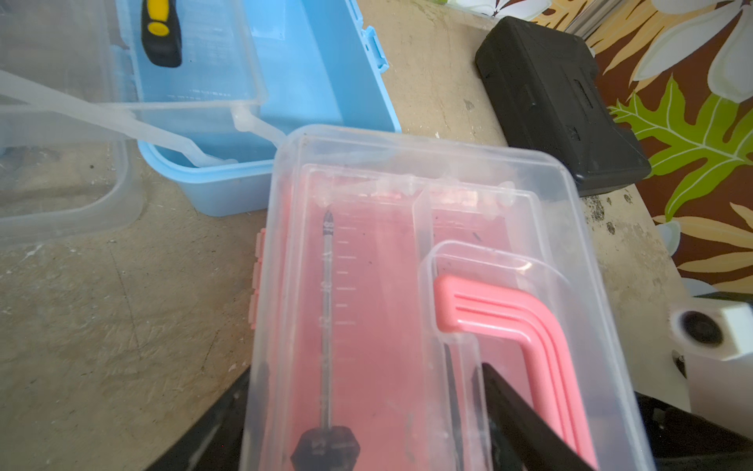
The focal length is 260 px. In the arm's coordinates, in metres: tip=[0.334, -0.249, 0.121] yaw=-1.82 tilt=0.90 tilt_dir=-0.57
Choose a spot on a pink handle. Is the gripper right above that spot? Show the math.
Pink handle: at (477, 308)
Spot straight below the gripper: (316, 360)
Error right in the picture ≈ 0.041 m
Error up in the picture ≈ 0.024 m
Picture right, in the arm's axes = (cos(yaw), sin(yaw)) = (cos(-1.82), sin(-1.82)) = (-0.247, -0.969)
Picture up, in the arm's axes = (-sin(yaw), cos(yaw)) = (0.969, -0.247)
Move = error right × picture right + error up × picture up = 0.041 × (-0.247, -0.969) + 0.024 × (0.969, -0.247) = (0.013, -0.046) m
New position = tip + move = (0.334, -0.249) + (0.013, -0.046) = (0.347, -0.295) m
Distance to move = √(0.013² + (-0.046)²) = 0.048 m
Lined up (within 0.02 m)? 0.048 ≥ 0.02, so no
